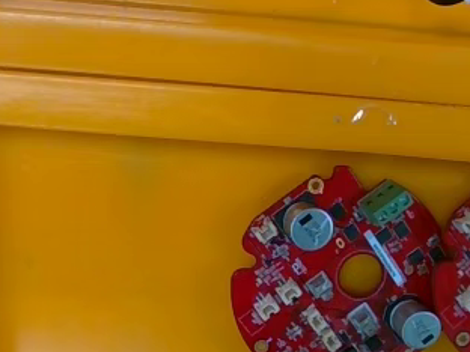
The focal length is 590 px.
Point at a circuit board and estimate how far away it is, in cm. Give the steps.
Position in the image: (296, 315)
Edges: (245, 251), (399, 300)
Size in pixels = sqrt((399 - 245)**2 + (300 - 251)**2) = 162 px
True size ~ 6.8 cm
Distance = focal length * true size / size in pixels = 590 * 6.8 / 162 = 24.8 cm
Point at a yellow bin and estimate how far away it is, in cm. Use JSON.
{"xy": [85, 69], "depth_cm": 16.0}
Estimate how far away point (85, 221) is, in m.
0.24
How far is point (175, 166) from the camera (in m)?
0.23
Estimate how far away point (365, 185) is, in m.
0.24
